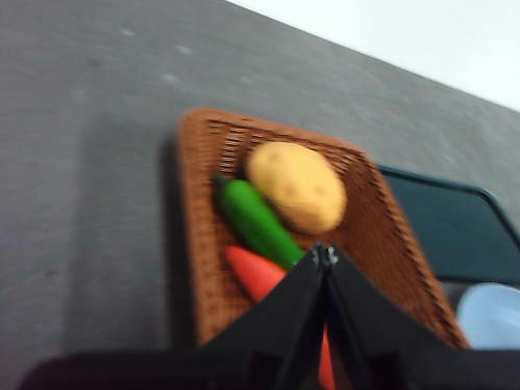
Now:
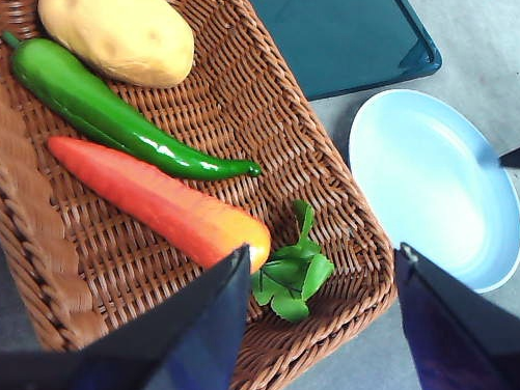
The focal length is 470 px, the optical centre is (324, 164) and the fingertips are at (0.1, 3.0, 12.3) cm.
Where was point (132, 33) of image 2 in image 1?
[307, 185]
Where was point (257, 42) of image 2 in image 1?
[390, 212]
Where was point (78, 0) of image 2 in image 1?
[278, 157]
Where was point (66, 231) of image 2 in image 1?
[226, 317]
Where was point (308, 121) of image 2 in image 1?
[426, 278]
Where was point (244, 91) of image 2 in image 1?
[375, 248]
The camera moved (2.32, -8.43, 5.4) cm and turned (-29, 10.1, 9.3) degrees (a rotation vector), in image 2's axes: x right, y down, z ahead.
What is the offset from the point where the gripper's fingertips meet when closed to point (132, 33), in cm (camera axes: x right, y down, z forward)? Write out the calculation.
Match in image 1: (307, 185)
Lens distortion: small
With the camera's turn undone = (307, 185) rotated by (29, -10.1, -9.3) degrees = (197, -61)
Parallax in y = -61 - 33 = -94 px
Pixels from centre = -61 - 164 = -225 px
Depth = (focal length · move down - pixels from centre · move ahead) / parallax = (470 · (-8.43) - (-225) · 5.4) / (-94) = (-3962.1 - (-1215)) / (-94) = -2747.1 / (-94) = 29.2 cm
Right of the camera = (x - centre x) · depth / focal length = (132 - 324) · 29.2 / 470 = -11.9 cm
Down from the camera = (y - centre y) · depth / focal length = (33 - 164) · 29.2 / 470 = -8.1 cm
From the fingertips = (right, down, depth) - fingertips = (-11.9, -8.1, 29.2) - (0.1, 3.0, 12.3) = (-12.0, -11.1, 16.9) cm
Between the fingers? no
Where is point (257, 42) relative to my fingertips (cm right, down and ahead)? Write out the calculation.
Match in image 1: (390, 212)
Lens distortion: small
With the camera's turn undone = (390, 212) rotated by (29, -10.1, -9.3) degrees = (294, -41)
Parallax in y = -41 - 42 = -83 px
Pixels from centre = -41 - 164 = -205 px
Depth = (focal length · move down - pixels from centre · move ahead) / parallax = (470 · (-8.43) - (-205) · 5.4) / (-83) = (-3962.1 - (-1107)) / (-83) = -2855.1 / (-83) = 34.4 cm
Right of the camera = (x - centre x) · depth / focal length = (257 - 324) · 34.4 / 470 = -4.9 cm
Down from the camera = (y - centre y) · depth / focal length = (42 - 164) · 34.4 / 470 = -8.9 cm
From the fingertips = (right, down, depth) - fingertips = (-4.9, -8.9, 34.4) - (0.1, 3.0, 12.3) = (-5.0, -11.9, 22.1) cm
Between the fingers? no
